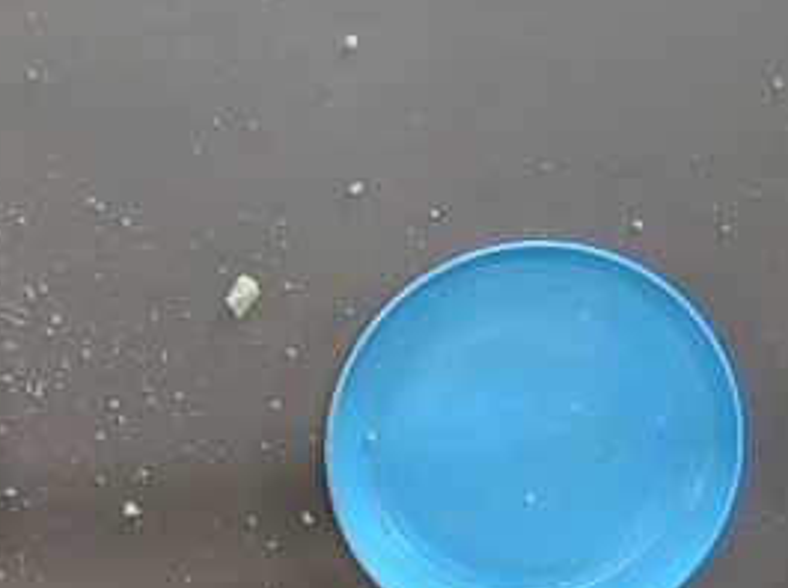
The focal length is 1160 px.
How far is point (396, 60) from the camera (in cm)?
54.8
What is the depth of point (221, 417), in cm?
57.4
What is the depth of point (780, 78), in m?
0.542
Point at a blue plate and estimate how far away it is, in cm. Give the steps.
Position in the image: (530, 441)
Edges: (351, 353), (718, 536)
Size in pixels = √((718 − 351)² + (536 − 353)²) = 410 px
Actual size ≈ 19.7 cm
Distance from the camera = focal length × actual size ÷ size in pixels = 1160 × 19.7 ÷ 410 = 55.7 cm
